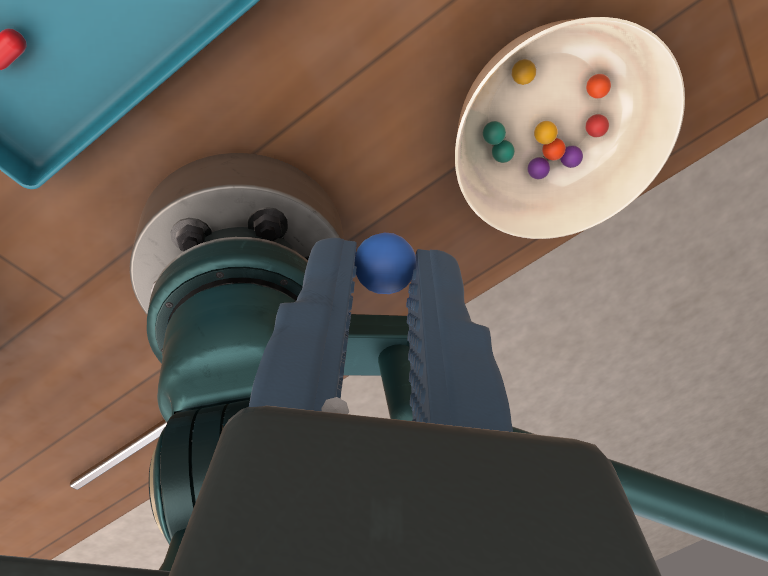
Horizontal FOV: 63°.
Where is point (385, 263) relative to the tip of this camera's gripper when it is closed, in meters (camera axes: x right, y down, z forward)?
(0.001, -0.002, -0.015)

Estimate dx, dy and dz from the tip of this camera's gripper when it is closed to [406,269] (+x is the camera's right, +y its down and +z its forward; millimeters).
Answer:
(6, -1, -13)

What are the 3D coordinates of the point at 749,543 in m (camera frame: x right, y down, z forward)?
(0.200, 0.140, 0.346)

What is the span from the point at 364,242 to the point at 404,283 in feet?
0.05

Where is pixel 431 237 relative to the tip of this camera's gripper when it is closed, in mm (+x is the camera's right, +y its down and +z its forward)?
(38, -36, 327)

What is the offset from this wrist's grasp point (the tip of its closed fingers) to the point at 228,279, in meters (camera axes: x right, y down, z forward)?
(-0.090, -0.001, 0.198)

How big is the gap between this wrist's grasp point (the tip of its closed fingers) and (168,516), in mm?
177

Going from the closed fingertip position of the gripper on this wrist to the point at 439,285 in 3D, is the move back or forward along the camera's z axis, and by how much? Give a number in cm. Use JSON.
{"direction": "back", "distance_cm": 2.3}

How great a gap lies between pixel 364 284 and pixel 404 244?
0.047 feet

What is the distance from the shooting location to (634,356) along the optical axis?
6.269 ft

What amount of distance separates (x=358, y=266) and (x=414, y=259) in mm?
14

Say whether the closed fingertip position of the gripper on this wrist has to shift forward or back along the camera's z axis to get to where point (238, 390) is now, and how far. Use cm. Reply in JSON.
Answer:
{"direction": "forward", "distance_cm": 15.6}

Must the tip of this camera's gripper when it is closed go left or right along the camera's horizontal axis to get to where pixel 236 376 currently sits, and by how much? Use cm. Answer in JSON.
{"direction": "left", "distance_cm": 7.6}

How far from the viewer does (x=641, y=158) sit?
43.5 centimetres

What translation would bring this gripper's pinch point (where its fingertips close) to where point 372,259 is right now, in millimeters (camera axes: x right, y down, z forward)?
(-3, -3, -14)

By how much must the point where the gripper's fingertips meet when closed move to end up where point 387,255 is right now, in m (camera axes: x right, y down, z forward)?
(0.001, -0.004, -0.015)

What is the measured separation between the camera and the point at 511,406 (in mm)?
1967

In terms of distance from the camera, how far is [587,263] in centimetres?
164.5

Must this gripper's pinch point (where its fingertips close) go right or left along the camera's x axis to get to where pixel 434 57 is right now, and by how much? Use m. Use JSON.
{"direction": "right", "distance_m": 0.033}

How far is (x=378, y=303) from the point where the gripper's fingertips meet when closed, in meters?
0.36
